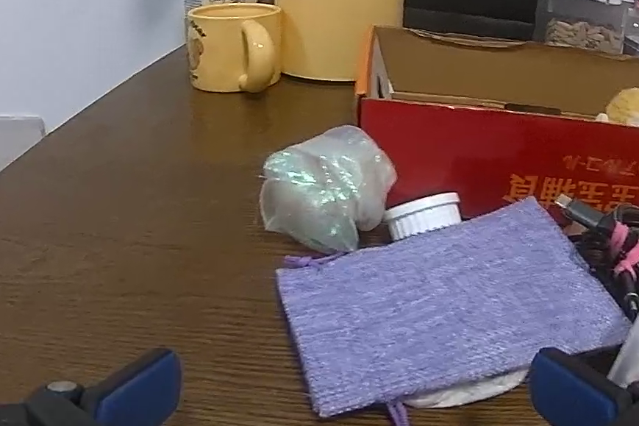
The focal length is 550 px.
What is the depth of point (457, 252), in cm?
25.0
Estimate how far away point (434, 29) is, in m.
0.655
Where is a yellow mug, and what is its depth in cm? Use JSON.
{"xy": [235, 43], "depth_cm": 49.0}
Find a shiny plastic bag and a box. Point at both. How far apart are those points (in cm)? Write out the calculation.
Shiny plastic bag: pixel (325, 188), depth ≈ 26.2 cm
Box: pixel (493, 122), depth ≈ 28.6 cm
Gap across the image ≈ 9.6 cm
Depth gap = 28.6 - 26.2 = 2.4 cm
Straight-line distance = √(gap across the image² + depth gap²) = √(9.6² + 2.4²) = 9.9 cm
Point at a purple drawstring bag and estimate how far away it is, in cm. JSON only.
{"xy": [443, 308], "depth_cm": 21.7}
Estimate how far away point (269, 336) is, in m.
0.233
